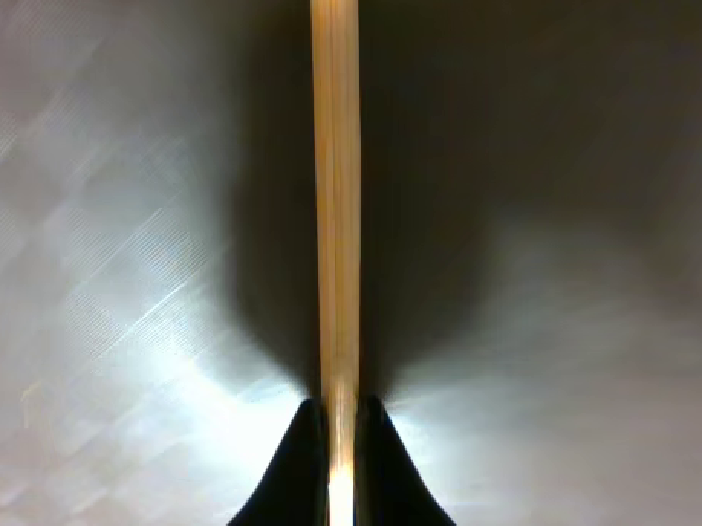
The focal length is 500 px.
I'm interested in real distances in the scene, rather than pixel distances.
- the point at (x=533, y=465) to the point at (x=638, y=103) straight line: 7.3 centimetres
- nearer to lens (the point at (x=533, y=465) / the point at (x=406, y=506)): the point at (x=406, y=506)
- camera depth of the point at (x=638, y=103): 7.9 centimetres
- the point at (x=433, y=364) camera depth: 9.8 centimetres
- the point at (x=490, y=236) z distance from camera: 8.8 centimetres
